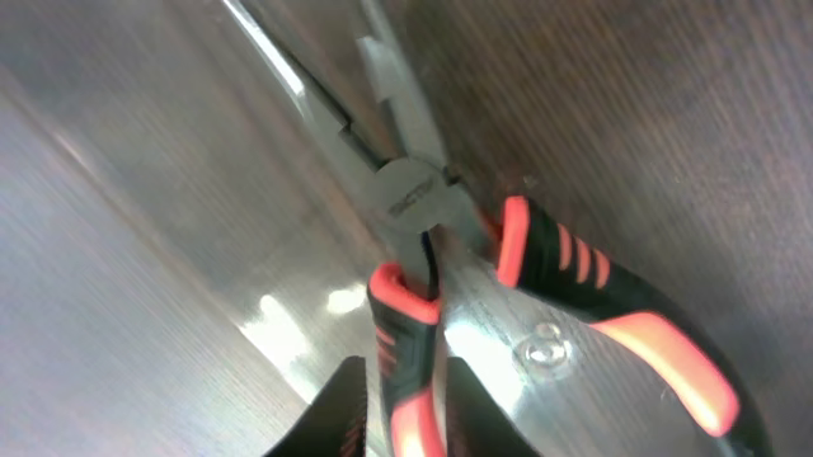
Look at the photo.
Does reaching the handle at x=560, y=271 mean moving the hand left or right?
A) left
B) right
B
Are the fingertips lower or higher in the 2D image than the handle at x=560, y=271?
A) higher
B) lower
B
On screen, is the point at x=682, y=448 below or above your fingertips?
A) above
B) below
B
